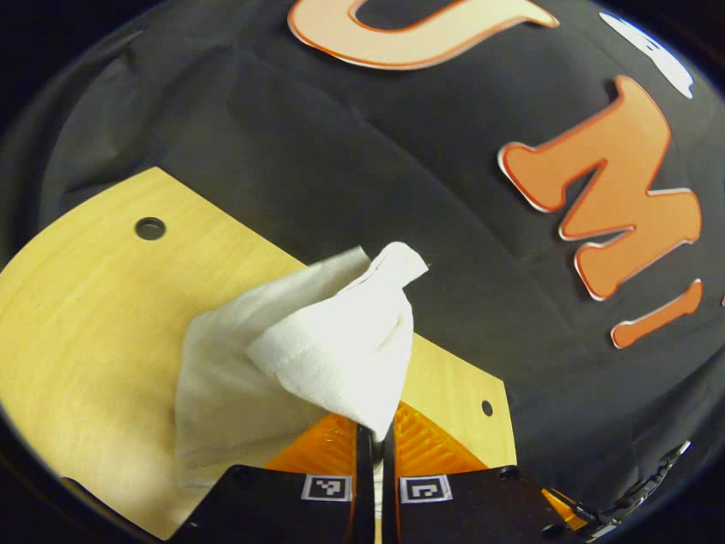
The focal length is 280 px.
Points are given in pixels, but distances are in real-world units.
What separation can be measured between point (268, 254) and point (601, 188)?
59.2cm

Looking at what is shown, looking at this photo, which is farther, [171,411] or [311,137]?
[311,137]

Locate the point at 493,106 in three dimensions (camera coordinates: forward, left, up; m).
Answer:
(0.262, -0.163, 0.244)

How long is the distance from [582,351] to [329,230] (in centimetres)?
66.5

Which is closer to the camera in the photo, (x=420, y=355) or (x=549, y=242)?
(x=549, y=242)

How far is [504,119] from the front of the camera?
0.882 feet

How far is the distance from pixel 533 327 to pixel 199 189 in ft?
2.449

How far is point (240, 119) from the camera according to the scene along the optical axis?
1.143 feet

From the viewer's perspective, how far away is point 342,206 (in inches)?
16.99

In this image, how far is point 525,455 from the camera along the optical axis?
2.240ft

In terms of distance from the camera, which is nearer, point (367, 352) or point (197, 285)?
point (367, 352)

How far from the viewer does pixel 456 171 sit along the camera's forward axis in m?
0.341

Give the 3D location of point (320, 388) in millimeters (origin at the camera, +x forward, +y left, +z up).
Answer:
(131, 23, -69)

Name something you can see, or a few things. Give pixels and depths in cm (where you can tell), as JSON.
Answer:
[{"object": "desk", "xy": [77, 312]}, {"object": "white trousers", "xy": [307, 354], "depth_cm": 14.2}]

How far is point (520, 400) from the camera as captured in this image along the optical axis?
674mm

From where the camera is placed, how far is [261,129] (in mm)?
360

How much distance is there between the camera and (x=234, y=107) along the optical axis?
1.092 ft

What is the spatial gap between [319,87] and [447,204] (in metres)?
0.272
